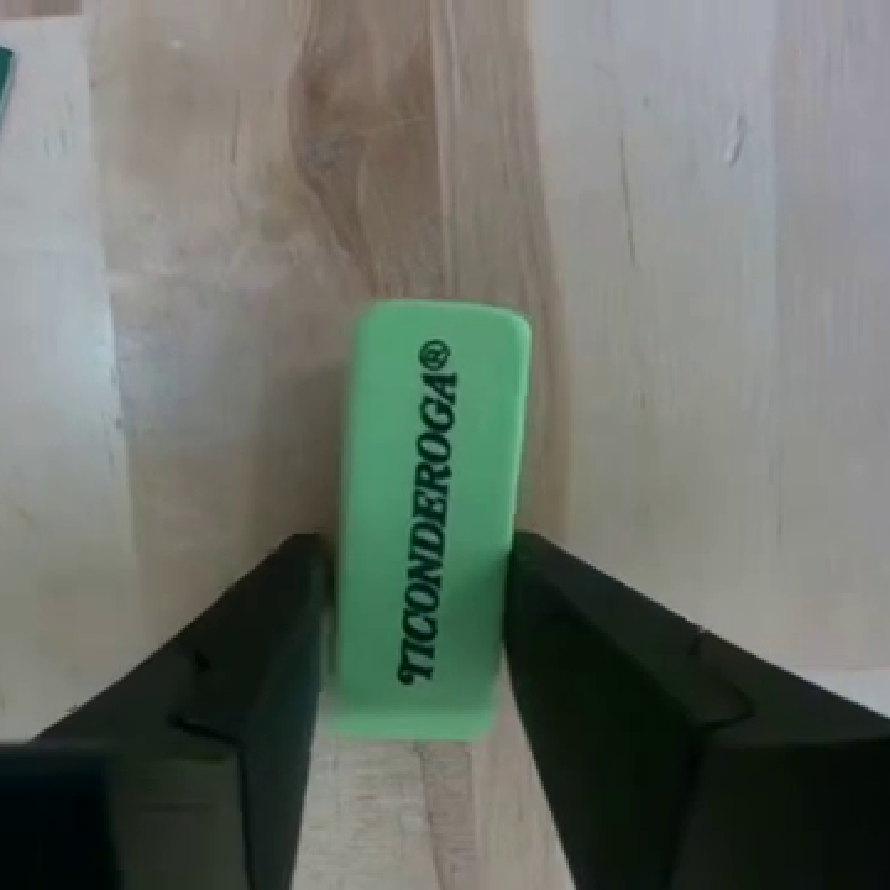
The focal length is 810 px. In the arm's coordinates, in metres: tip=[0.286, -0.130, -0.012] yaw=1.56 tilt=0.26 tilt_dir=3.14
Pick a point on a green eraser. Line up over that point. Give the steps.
Green eraser: pixel (421, 522)
Spot straight below the gripper: (425, 577)
Error right in the image: about -0.001 m
Error up in the image: about 0.009 m
Image right, in the arm's axes = (cos(yaw), sin(yaw)) = (cos(1.56), sin(1.56)) = (0.011, 1.000)
Image up, in the arm's axes = (-sin(yaw), cos(yaw)) = (-1.000, 0.011)
Move = error right * image right + error up * image up = -0.001 * (0.011, 1.000) + 0.009 * (-1.000, 0.011) = (-0.009, -0.001) m
Target = tip + move = (0.286, -0.130) + (-0.009, -0.001) = (0.277, -0.131) m
Length of the move = sqrt((-0.009)^2 + (-0.001)^2) = 0.009 m
Already lined up (within 0.02 m)? 0.009 < 0.02, so yes
